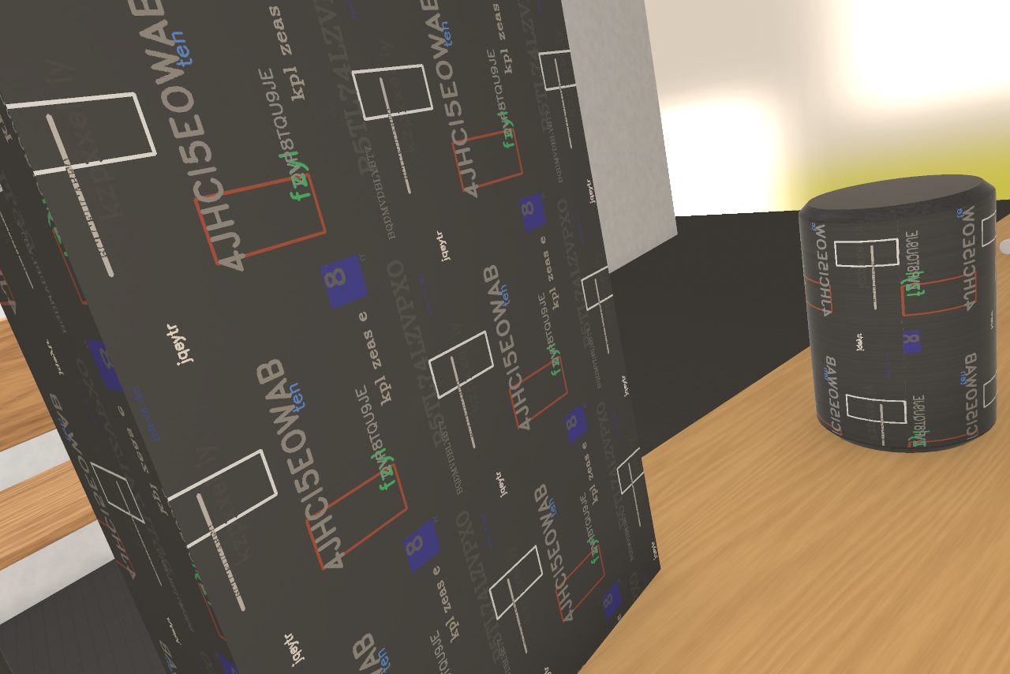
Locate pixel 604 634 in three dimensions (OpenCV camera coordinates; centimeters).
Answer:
(3.4, 10.1, 22.6)

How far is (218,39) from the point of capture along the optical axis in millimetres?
122

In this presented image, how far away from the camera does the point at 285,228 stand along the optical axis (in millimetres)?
134

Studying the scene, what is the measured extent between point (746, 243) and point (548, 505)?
4531 mm

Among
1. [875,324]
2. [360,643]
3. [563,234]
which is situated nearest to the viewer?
[360,643]

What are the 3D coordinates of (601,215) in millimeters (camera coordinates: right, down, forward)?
(629, -788, 4334)

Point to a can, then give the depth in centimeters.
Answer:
(903, 311), 27.1 centimeters

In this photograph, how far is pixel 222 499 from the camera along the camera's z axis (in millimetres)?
126

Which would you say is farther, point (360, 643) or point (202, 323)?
point (360, 643)

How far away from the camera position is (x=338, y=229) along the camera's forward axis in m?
0.143

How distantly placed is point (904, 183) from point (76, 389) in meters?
0.323

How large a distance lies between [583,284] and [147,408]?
0.132 m

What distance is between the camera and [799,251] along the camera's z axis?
12.835ft

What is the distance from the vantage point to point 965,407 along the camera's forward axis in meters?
0.280

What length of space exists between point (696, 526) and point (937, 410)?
11.3 cm

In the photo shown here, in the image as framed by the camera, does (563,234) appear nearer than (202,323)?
No

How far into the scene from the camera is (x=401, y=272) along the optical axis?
0.156 meters

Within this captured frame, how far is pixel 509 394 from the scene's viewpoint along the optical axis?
186 millimetres
